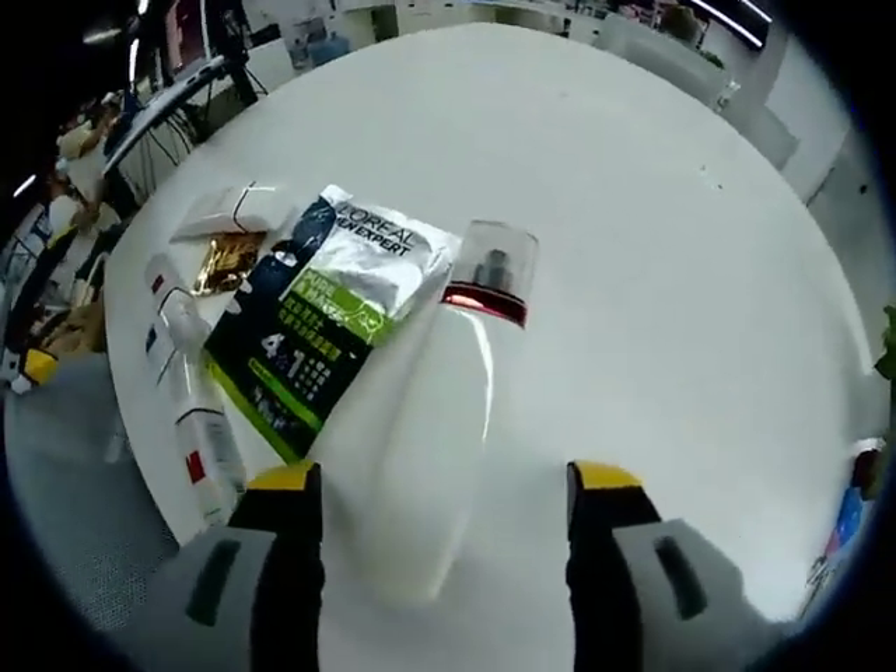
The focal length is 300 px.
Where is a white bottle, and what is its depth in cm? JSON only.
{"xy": [427, 479], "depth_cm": 9.1}
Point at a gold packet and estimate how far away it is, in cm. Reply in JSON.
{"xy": [231, 258], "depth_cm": 17.7}
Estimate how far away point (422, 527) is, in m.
0.086
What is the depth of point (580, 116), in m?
0.231
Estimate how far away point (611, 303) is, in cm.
15.2
